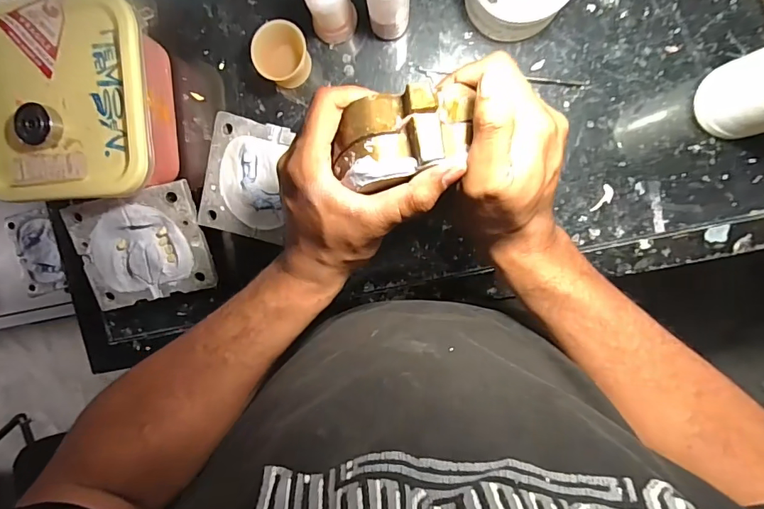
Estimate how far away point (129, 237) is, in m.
0.460
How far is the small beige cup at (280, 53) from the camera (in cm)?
45.2
